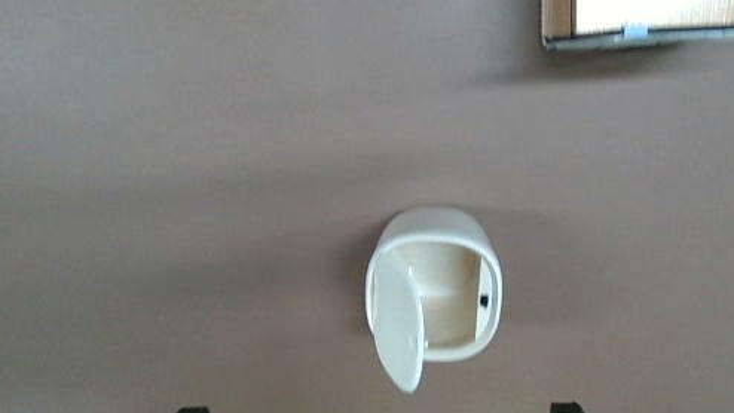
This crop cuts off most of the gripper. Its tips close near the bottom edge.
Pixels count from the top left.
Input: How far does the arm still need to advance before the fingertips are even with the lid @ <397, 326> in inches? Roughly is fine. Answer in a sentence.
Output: The forward offset of the lid @ <397, 326> from the gripper's fingertips along the approach axis is 16 in.
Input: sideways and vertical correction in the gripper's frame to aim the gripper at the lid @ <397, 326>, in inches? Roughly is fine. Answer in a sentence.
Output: Aligning the claw with the lid @ <397, 326> in gripper coordinates takes 1 in left and 5 in down.
